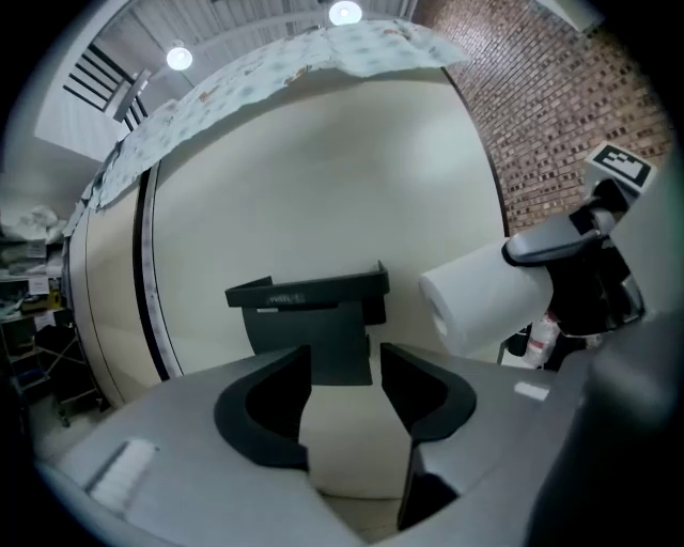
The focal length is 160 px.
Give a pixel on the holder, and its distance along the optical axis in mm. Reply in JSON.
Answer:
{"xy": [309, 308], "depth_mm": 141}

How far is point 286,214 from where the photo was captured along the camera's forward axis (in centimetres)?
24.4

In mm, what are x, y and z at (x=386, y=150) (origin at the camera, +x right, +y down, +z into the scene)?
(68, -189, 214)

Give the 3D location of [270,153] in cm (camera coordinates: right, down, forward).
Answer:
(-13.1, -21.4, 24.3)

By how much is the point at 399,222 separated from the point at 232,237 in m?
0.29

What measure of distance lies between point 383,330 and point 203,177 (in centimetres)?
49.0

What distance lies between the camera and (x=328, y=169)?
23.0 cm

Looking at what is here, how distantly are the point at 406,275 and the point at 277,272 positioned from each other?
0.20 m

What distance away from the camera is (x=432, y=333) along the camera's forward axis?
0.22 metres

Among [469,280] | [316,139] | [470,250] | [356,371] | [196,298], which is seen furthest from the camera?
[196,298]

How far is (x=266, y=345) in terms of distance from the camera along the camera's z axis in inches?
5.80

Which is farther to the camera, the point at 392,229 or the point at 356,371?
the point at 392,229

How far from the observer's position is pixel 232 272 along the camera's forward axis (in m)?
0.27

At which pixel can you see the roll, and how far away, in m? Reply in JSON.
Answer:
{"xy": [480, 301], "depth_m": 0.101}

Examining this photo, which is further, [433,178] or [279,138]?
[279,138]

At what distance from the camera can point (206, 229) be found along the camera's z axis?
10.84 inches

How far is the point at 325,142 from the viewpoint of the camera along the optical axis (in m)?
0.23

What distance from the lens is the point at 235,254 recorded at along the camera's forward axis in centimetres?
26.5

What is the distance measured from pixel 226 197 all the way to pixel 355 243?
0.27 metres
